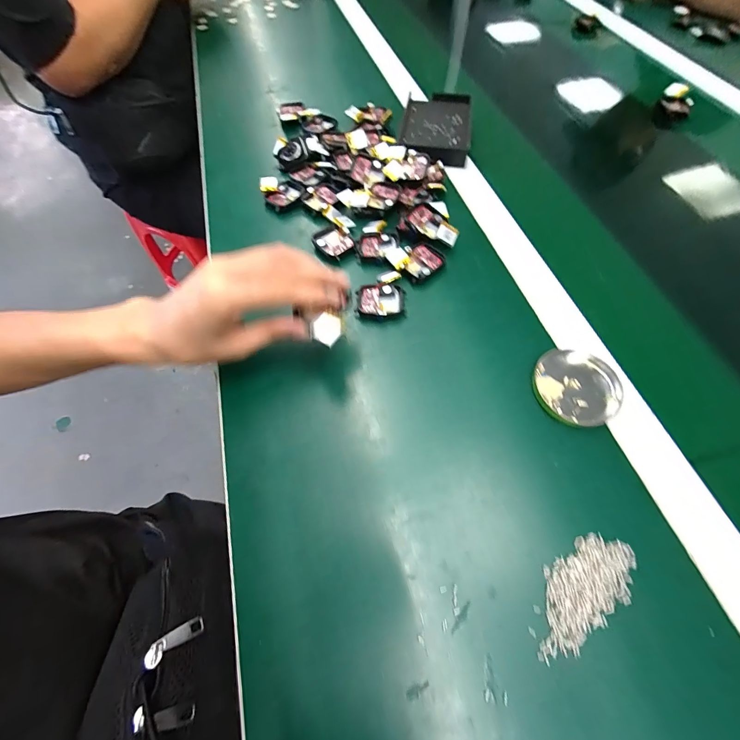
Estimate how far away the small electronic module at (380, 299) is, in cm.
33.0
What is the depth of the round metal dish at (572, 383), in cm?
28.3
